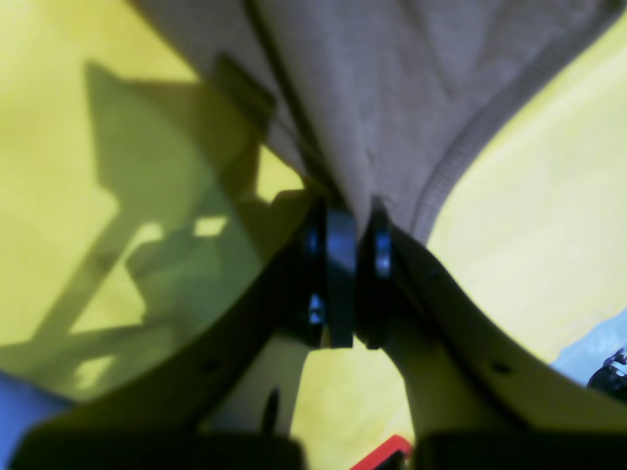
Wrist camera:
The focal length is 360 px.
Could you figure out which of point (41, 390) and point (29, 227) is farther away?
Point (41, 390)
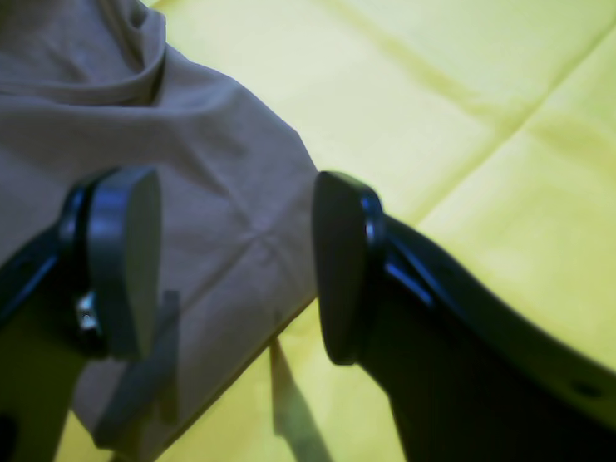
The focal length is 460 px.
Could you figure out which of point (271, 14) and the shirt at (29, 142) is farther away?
Point (271, 14)
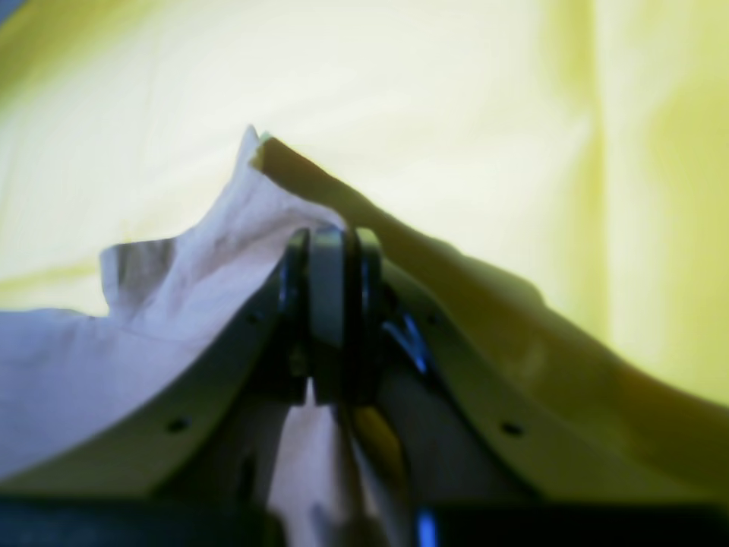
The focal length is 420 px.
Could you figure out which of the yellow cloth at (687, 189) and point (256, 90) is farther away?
Point (256, 90)
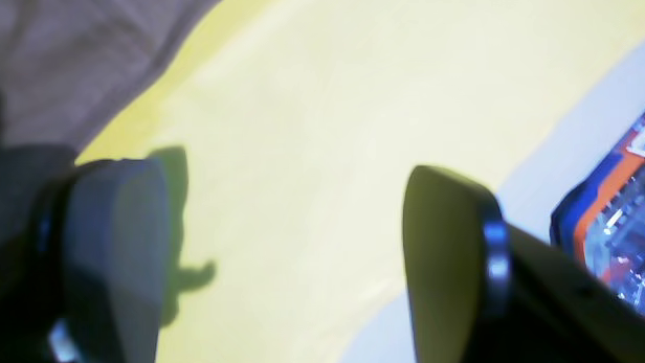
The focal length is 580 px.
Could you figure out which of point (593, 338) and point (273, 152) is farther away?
Point (273, 152)
